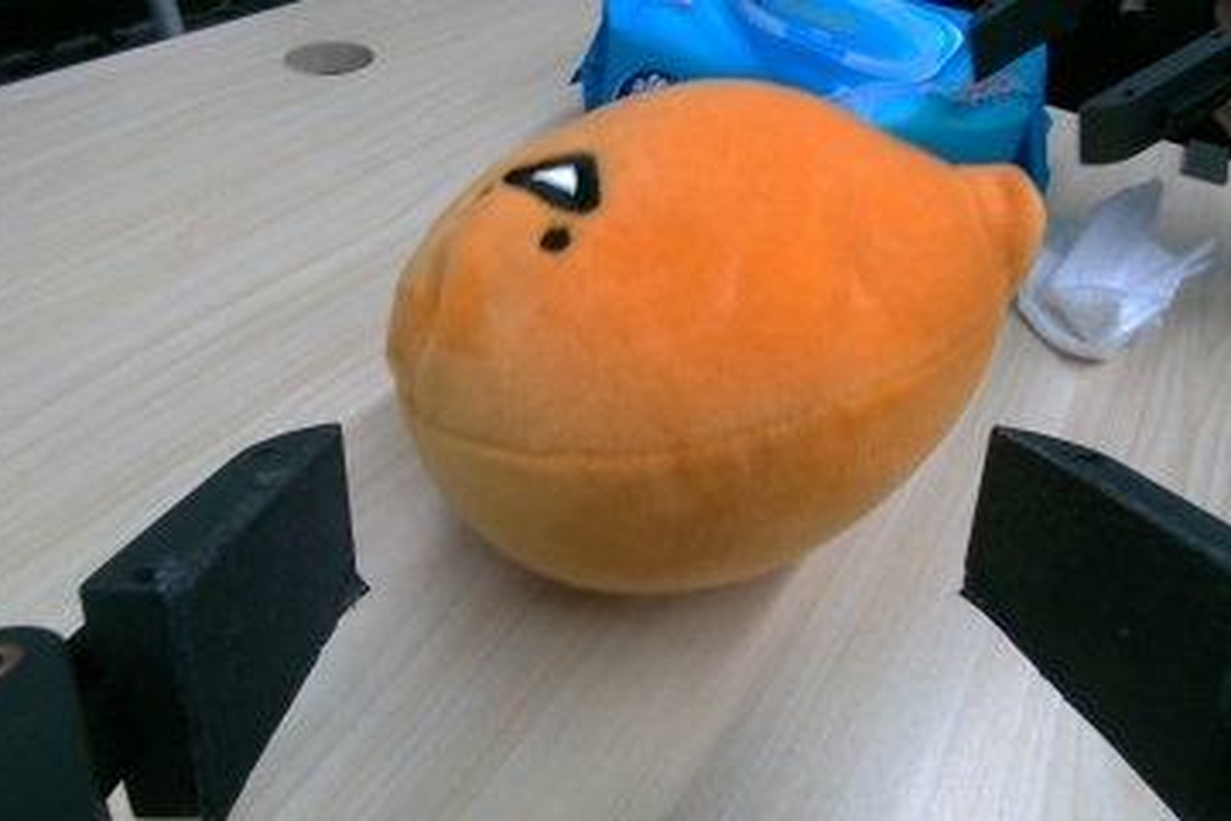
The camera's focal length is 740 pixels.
[request] To bring the wipe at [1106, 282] horizontally closer to the orange plush toy, is moving it rightward in the image the wrong way?
[reply] Yes
[request] If a photographer sorted just the wipe and the orange plush toy into near and far layers, would the wipe go in the foreground or the background?
[reply] The background
[request] Seen from behind a backlit sign showing this photo, does the wipe appear to the right or left of the orange plush toy?
[reply] Left
[request] To stretch a string straight from the camera to one object, which needs the shorter string, the orange plush toy or the blue pack?
[reply] The orange plush toy
[request] If you swept your gaze across the photo from one side edge to the other, which edge, right or left, should you start from to reach the blue pack as early as possible?
[reply] Right
[request] Would the blue pack mostly fit inside a crop of the image's right half?
[reply] Yes
